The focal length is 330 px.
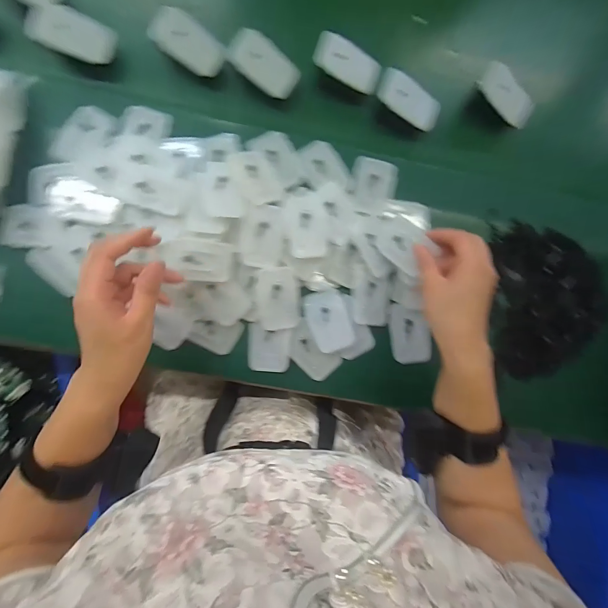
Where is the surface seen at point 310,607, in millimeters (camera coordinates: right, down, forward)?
(3, 150, 162)

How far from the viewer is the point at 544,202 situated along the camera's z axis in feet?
4.16

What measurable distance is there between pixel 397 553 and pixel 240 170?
36.8cm

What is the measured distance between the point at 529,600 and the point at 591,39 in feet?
5.05

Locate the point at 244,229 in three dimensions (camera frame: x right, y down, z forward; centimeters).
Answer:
(-6.5, -8.2, 36.0)

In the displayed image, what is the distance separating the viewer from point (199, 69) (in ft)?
1.20

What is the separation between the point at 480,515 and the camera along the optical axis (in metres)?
0.32

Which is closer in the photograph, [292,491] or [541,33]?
[292,491]

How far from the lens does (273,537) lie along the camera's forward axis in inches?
8.04

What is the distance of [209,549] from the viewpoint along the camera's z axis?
7.22 inches

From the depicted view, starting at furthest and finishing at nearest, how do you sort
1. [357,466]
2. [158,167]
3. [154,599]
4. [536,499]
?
[536,499], [158,167], [357,466], [154,599]

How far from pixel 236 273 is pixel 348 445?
0.23m

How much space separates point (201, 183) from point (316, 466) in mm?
301

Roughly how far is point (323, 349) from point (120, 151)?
0.31 metres

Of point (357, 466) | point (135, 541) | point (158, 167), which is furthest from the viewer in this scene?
point (158, 167)

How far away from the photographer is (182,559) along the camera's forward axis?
0.583 feet

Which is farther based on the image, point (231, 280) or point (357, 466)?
point (231, 280)

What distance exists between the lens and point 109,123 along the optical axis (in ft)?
1.21

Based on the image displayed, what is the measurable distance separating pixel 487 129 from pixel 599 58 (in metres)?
1.06

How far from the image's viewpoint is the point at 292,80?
1.235ft

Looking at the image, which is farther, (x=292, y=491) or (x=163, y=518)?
(x=292, y=491)

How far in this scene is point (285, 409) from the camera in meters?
0.40

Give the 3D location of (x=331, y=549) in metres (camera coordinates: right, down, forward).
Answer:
(0.017, 0.156, 0.208)
